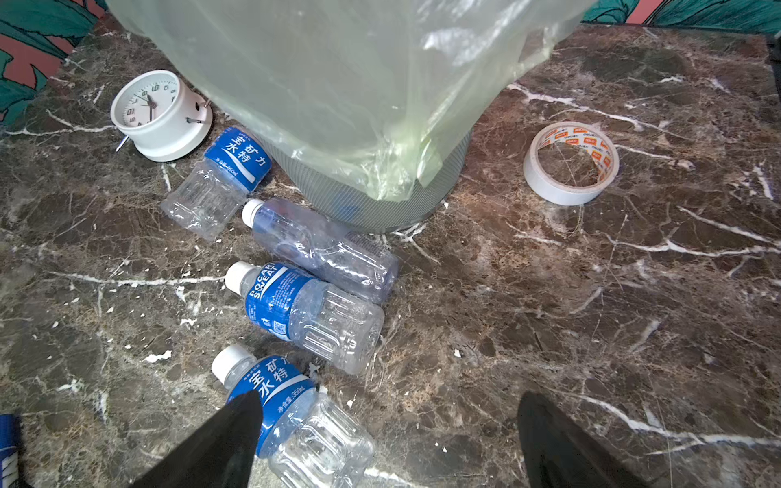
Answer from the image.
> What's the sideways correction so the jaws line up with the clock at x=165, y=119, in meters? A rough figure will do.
left by 0.28
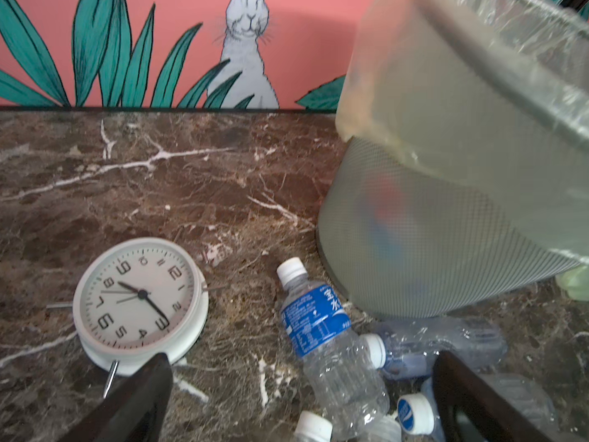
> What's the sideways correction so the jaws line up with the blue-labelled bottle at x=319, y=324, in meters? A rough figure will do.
right by 0.02
